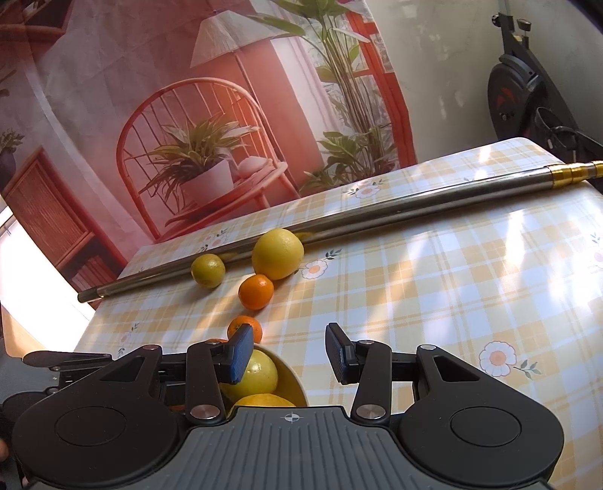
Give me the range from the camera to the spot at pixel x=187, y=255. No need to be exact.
approximately 0.50 meters

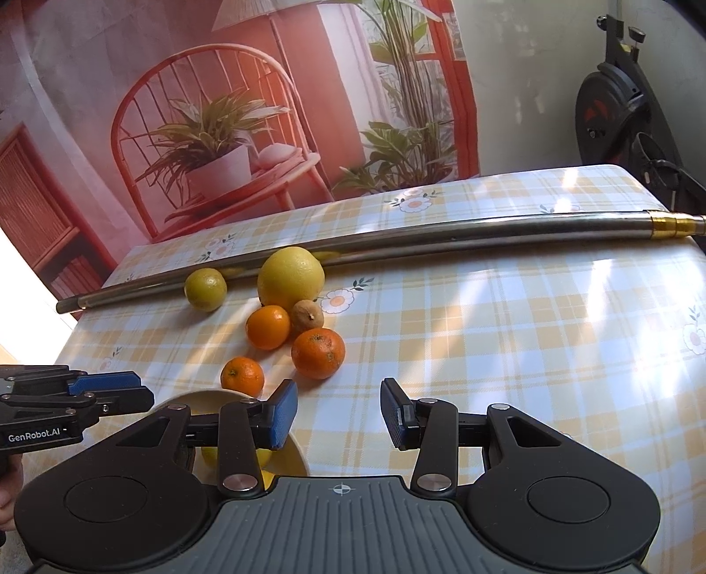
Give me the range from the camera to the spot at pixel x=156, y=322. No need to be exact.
approximately 0.37 meters

